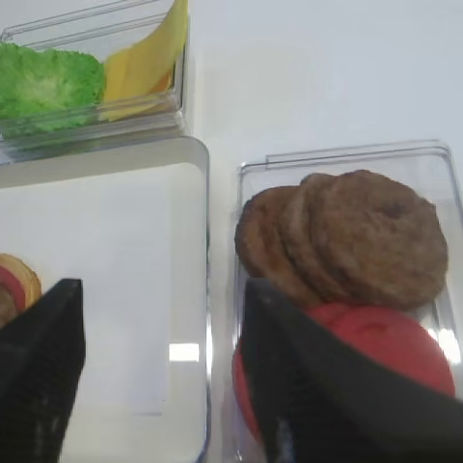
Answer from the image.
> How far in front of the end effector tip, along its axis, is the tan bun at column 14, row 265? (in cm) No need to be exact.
Around 24 cm to go.
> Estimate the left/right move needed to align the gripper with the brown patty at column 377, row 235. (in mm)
Roughly 130 mm right for the brown patty at column 377, row 235.
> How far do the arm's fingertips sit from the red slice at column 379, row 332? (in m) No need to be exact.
Approximately 0.20 m.
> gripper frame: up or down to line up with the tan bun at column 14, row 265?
For pointing at the tan bun at column 14, row 265, the required vertical shift in gripper coordinates is down.
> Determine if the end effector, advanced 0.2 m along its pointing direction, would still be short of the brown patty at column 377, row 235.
No
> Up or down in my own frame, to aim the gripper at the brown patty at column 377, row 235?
To aim directly at the brown patty at column 377, row 235, the end effector must shift, in its own frame, down.
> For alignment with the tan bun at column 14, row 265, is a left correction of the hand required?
Yes
